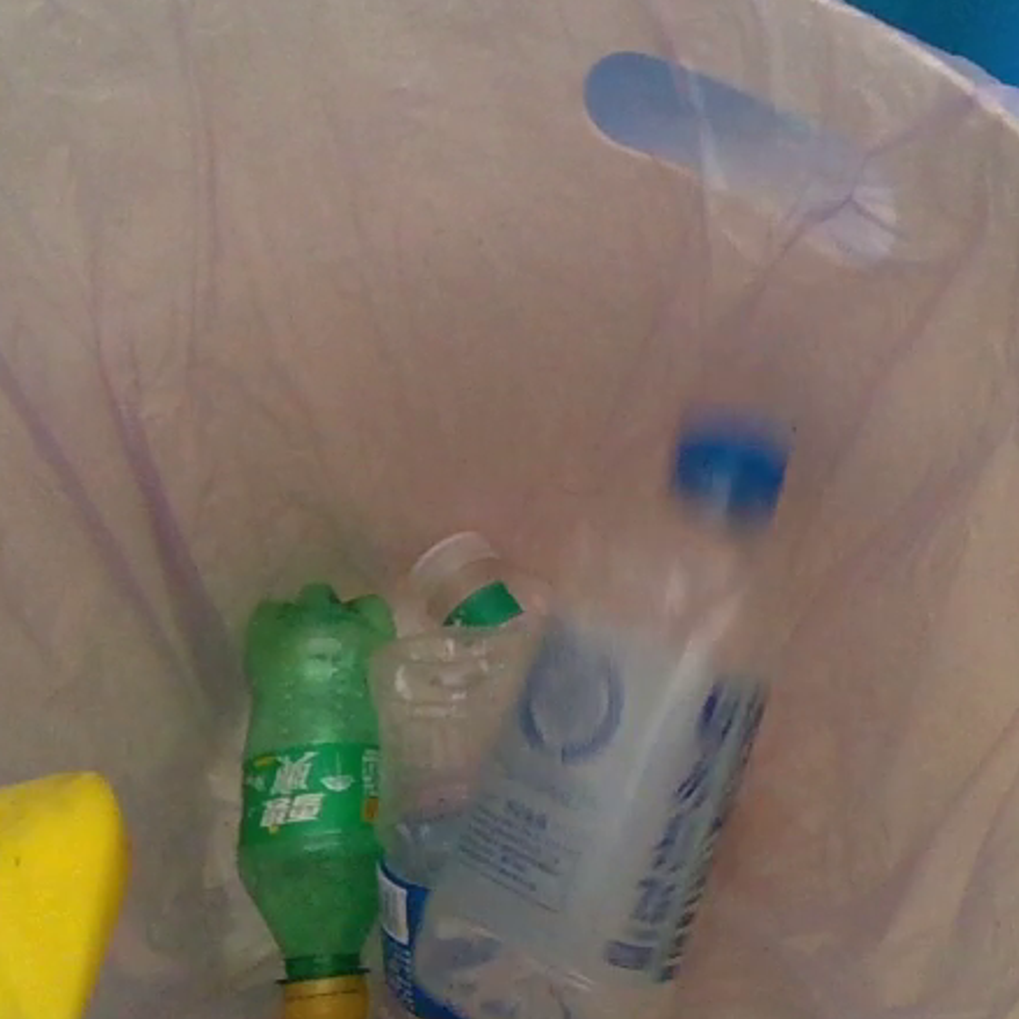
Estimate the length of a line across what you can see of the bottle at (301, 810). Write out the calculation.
Real size ≈ 4.8 cm
Endpoints: (245, 807), (375, 815)
Apparent size = √((375 - 245)² + (815 - 807)²) = 130 px
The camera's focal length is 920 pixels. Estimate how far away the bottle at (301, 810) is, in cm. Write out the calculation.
Depth = focal length · real size / apparent size = 920 · 4.8 / 130 = 34.0 cm
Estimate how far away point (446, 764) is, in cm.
32.1
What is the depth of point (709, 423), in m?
0.272
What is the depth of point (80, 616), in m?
0.268
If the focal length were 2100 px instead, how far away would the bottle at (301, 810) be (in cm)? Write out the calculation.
Depth = focal length · real size / apparent size = 2100 · 4.8 / 130 = 77.5 cm
